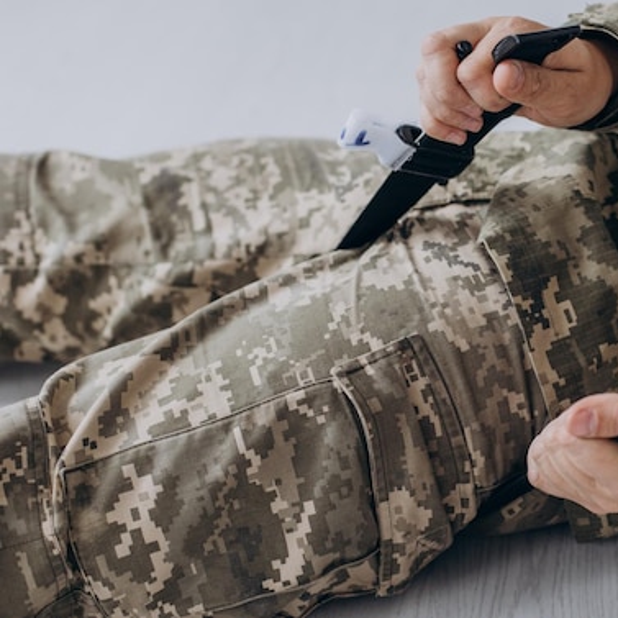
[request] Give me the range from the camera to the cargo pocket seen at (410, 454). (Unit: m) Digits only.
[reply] 1.34
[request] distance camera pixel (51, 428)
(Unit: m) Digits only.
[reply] 1.34
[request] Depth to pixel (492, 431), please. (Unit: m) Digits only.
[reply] 1.37
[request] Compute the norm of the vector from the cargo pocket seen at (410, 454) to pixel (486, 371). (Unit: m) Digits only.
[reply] 0.09
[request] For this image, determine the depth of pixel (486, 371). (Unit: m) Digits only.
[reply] 1.37
